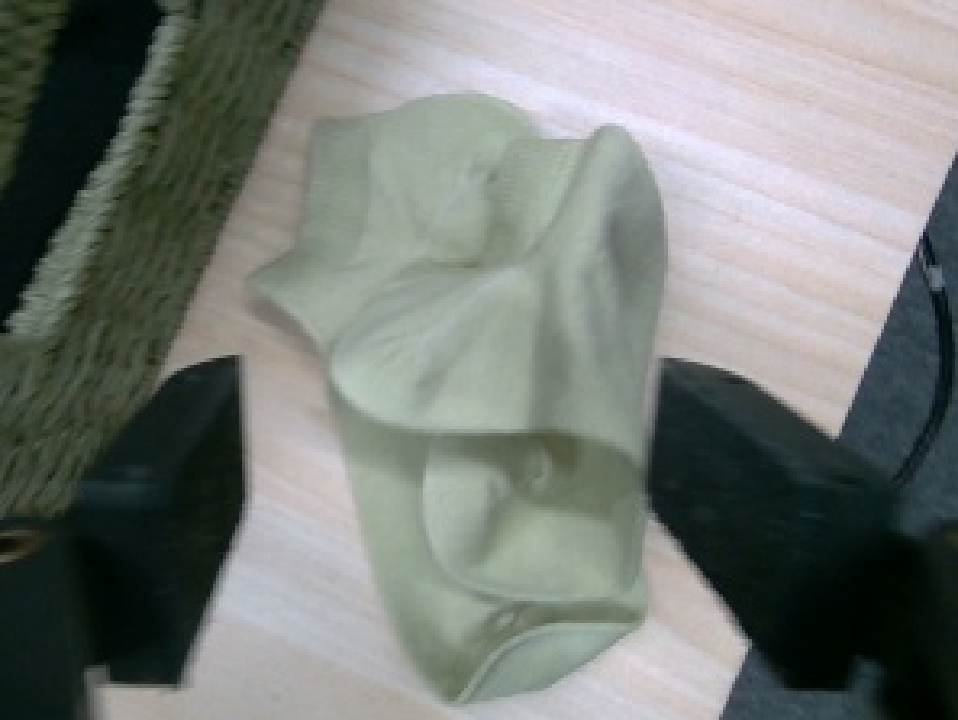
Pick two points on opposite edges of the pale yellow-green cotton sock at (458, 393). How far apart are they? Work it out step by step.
Actual size: about 17.7 cm
Edge pixels: (458, 98), (458, 699)
Size in pixels = 699 - 98 = 601 px
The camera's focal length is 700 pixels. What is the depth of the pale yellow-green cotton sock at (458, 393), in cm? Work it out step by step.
Distance from the camera = focal length * actual size / size in pixels = 700 * 17.7 / 601 = 20.6 cm
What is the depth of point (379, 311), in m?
0.20
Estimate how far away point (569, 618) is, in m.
0.20
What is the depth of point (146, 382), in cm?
21.7
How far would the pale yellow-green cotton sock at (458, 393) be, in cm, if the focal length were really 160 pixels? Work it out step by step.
Distance from the camera = focal length * actual size / size in pixels = 160 * 17.7 / 601 = 4.7 cm
